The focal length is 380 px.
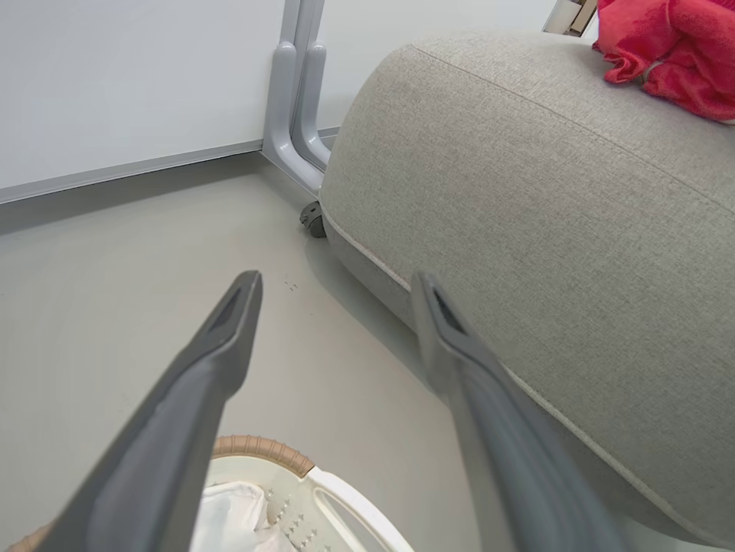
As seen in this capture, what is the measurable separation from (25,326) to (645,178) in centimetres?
57.3

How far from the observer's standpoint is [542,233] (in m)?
0.31

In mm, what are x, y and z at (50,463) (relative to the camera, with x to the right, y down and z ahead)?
(-267, 160, 285)

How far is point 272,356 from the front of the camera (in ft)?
1.41

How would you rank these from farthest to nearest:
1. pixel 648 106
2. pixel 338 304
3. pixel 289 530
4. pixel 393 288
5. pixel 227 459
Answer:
pixel 338 304
pixel 393 288
pixel 648 106
pixel 289 530
pixel 227 459

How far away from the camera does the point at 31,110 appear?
0.34 metres

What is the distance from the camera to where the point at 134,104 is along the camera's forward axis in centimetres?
42.4

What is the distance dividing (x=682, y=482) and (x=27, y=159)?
702 millimetres

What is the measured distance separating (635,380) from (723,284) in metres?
0.09

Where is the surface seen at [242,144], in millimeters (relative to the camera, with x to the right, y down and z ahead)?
(-205, -218, 594)

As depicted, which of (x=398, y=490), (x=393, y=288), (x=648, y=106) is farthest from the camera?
(x=393, y=288)

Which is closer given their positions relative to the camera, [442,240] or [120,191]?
[442,240]

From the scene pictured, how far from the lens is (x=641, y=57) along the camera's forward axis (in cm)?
31.7

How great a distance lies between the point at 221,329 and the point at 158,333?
37.7 centimetres

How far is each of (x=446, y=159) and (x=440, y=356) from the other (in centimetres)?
28.4

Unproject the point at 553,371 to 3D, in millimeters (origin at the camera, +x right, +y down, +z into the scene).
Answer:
(162, 83, 346)

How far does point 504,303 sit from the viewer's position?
1.145 ft

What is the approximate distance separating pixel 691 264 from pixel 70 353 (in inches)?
21.12

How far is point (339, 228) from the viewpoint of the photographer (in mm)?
449

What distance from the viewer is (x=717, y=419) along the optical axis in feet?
0.94

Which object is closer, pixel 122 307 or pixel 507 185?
pixel 507 185

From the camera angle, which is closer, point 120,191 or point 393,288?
point 393,288

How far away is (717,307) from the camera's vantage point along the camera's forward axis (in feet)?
0.88
